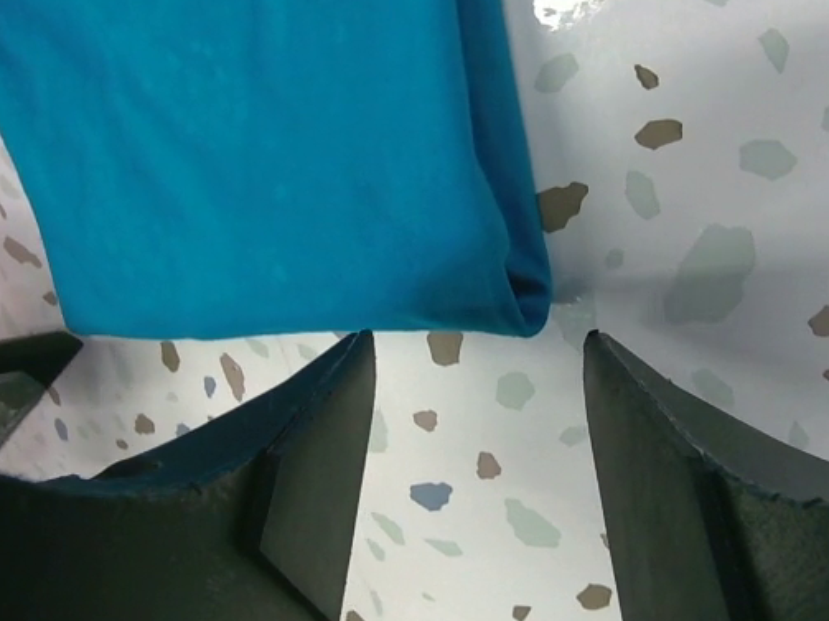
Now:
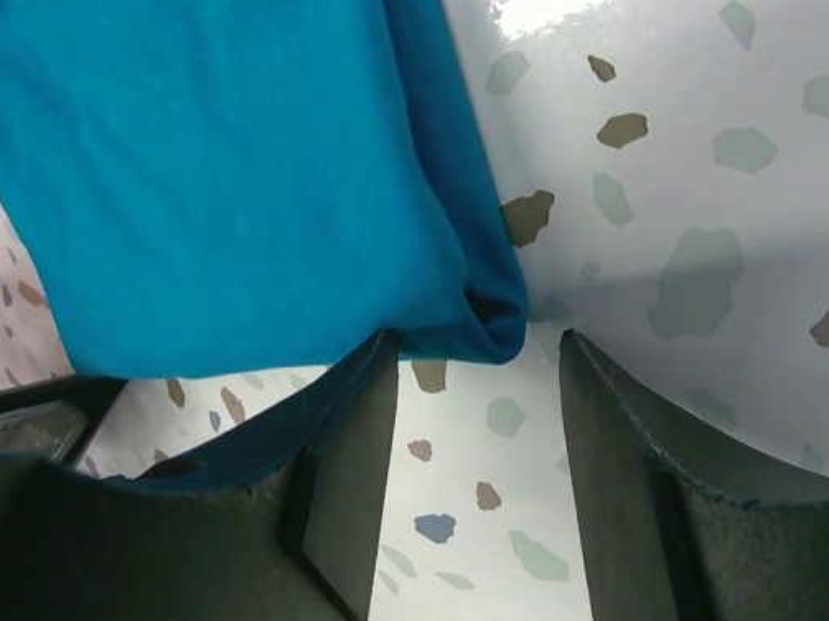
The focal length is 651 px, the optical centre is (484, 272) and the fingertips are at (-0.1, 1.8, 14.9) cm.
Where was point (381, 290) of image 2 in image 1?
[426, 262]
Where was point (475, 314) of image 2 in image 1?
[511, 288]
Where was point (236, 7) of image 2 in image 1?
out of view
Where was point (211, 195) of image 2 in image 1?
[251, 162]
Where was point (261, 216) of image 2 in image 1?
[303, 186]
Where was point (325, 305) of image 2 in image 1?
[362, 274]
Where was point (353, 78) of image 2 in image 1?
[420, 64]
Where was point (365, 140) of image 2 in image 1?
[424, 122]
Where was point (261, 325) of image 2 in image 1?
[293, 289]
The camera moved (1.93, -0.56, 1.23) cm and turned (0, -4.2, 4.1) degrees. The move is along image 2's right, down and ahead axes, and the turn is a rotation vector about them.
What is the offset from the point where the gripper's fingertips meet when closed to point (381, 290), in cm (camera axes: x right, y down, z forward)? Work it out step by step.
Same point in image 1: (426, 262)
Lens distortion: small
With the camera's turn undone = (426, 262) rotated by (0, 4.2, -4.1) degrees = (473, 264)
Parallax in x = 473 - 381 = 92 px
Pixels from centre = 473 - 484 = -11 px
Depth = (focal length × move right - pixels from centre × move ahead) / parallax = (651 × 1.93 - (-11) × 1.23) / 92 = (1256.43 - (-13.53)) / 92 = 1269.96 / 92 = 13.8 cm
Right of the camera = (x - centre x) × depth / focal length = (381 - 484) × 13.8 / 651 = -2.2 cm
Down from the camera = (y - centre y) × depth / focal length = (290 - 272) × 13.8 / 651 = 0.4 cm
From the fingertips = (right, down, depth) - fingertips = (-2.2, 0.4, 13.8) - (-0.1, 1.8, 14.9) = (-2.1, -1.4, -1.1) cm
Between the fingers? maybe
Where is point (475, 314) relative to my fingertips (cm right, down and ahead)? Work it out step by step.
Same point in image 1: (511, 288)
Lens distortion: small
With the camera's turn undone = (511, 288) rotated by (0, 4.2, -4.1) degrees = (560, 284)
Parallax in x = 560 - 475 = 85 px
Pixels from centre = 560 - 484 = 76 px
Depth = (focal length × move right - pixels from centre × move ahead) / parallax = (651 × 1.93 - 76 × 1.23) / 85 = (1256.43 - 93.48) / 85 = 1162.95 / 85 = 13.7 cm
Right of the camera = (x - centre x) × depth / focal length = (475 - 484) × 13.7 / 651 = -0.2 cm
Down from the camera = (y - centre y) × depth / focal length = (314 - 272) × 13.7 / 651 = 0.9 cm
From the fingertips = (right, down, depth) - fingertips = (-0.2, 0.9, 13.7) - (-0.1, 1.8, 14.9) = (-0.1, -0.9, -1.2) cm
Between the fingers? maybe
